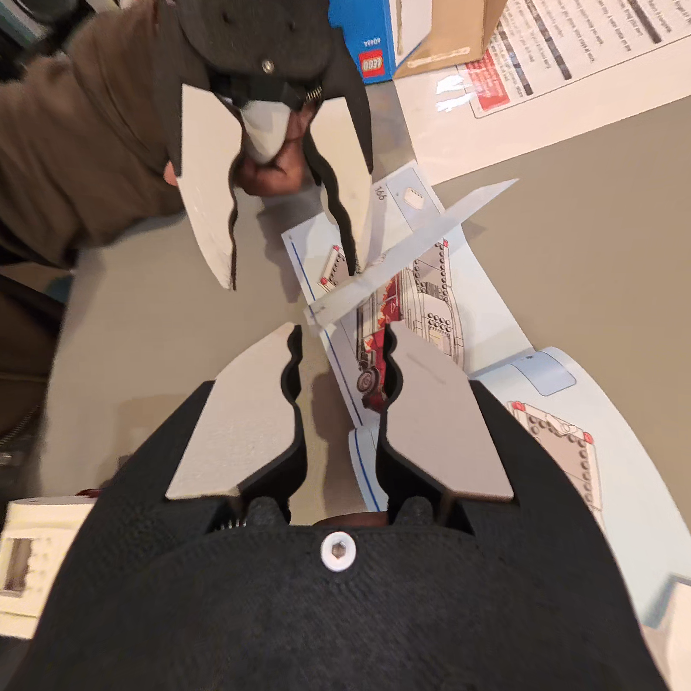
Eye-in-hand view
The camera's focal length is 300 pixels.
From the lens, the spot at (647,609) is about 13.8cm away.
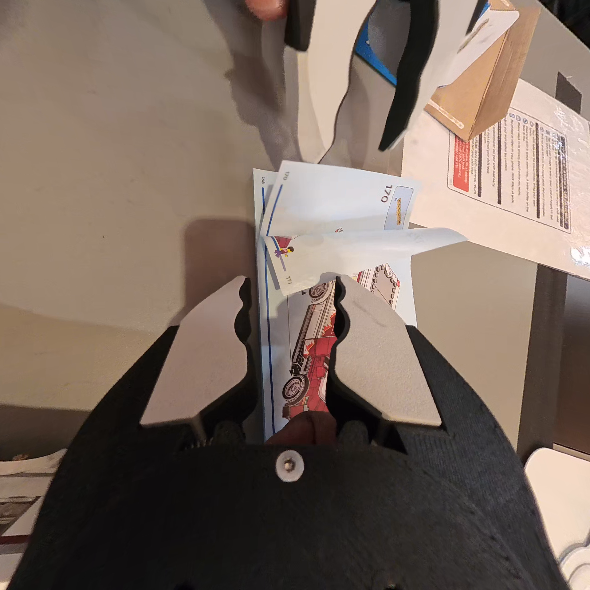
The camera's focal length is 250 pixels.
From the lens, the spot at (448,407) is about 6.5cm away.
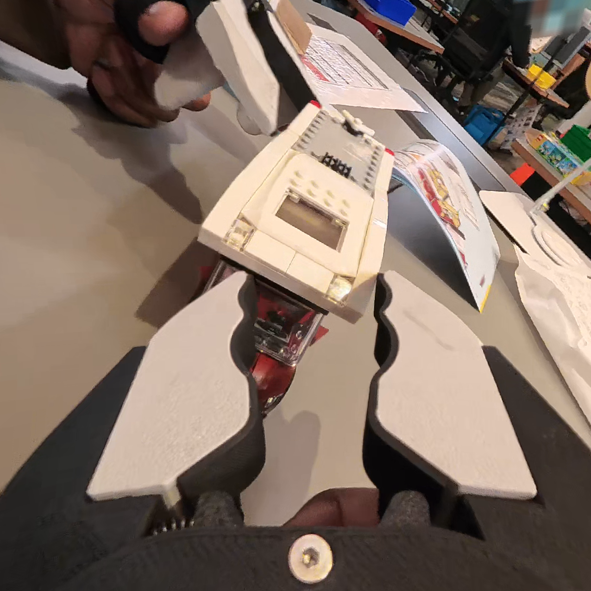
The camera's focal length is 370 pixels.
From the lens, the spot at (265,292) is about 13.9cm away.
